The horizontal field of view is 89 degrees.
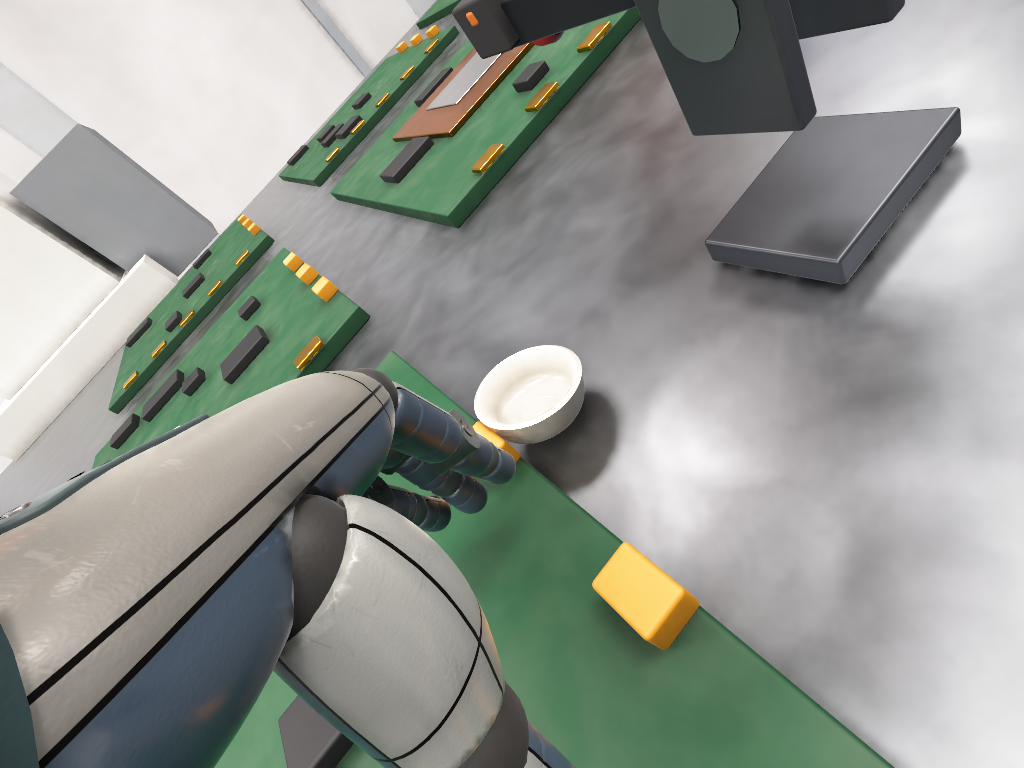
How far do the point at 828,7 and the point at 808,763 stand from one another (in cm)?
25.9

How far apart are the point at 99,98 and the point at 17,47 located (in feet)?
0.885

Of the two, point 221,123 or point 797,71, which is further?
point 221,123

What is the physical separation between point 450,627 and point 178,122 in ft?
9.674

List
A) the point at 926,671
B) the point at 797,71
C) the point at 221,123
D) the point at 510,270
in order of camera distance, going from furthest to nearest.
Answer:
the point at 221,123
the point at 510,270
the point at 797,71
the point at 926,671

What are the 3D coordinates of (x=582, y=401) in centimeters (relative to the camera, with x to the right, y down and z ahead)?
(3.5, 0.9, 26.1)

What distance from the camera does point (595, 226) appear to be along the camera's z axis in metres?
0.368

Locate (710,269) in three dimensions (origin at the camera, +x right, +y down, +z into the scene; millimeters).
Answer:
(106, -61, 278)

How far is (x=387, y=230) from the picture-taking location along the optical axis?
63.9 centimetres

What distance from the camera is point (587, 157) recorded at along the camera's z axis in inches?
17.09

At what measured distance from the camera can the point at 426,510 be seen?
197 mm

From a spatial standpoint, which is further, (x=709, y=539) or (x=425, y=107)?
(x=425, y=107)

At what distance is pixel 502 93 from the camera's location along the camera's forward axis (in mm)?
613

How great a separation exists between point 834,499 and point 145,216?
1831 millimetres

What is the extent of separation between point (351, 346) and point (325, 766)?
35.8 centimetres

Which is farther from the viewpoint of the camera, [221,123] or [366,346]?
[221,123]

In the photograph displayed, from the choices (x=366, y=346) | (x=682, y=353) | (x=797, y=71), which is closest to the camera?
(x=797, y=71)

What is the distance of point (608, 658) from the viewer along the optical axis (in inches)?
7.02

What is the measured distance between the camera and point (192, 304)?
3.471 ft

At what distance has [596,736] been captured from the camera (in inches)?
6.58

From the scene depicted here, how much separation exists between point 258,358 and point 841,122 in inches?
22.74

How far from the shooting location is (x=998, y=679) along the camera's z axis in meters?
0.135

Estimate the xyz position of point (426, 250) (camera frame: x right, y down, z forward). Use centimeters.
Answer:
(-8.7, -13.6, 52.9)
